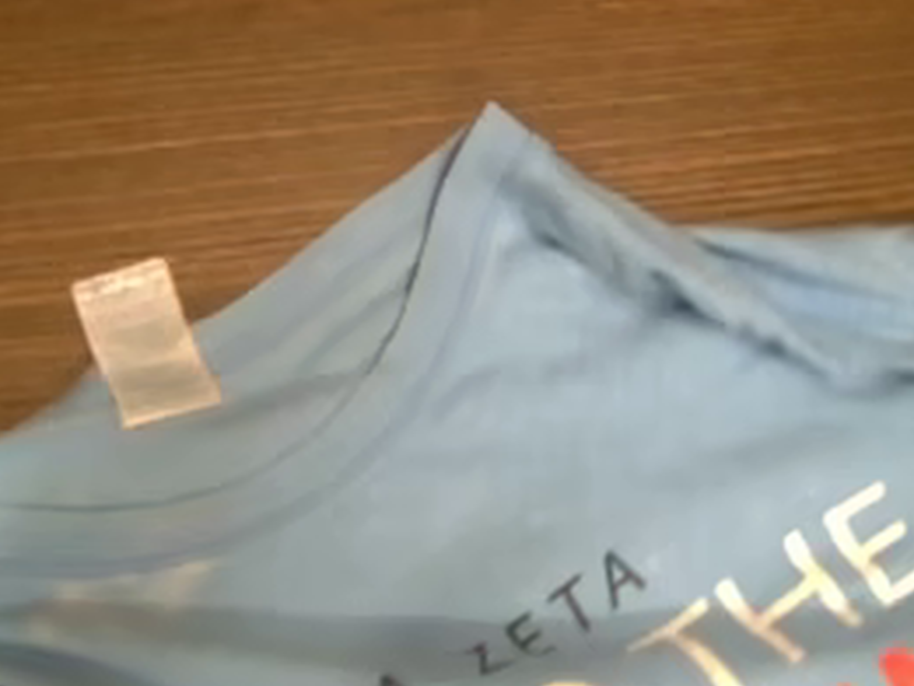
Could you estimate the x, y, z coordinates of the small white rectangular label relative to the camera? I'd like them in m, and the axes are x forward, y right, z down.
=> 0.320, -0.107, -0.010
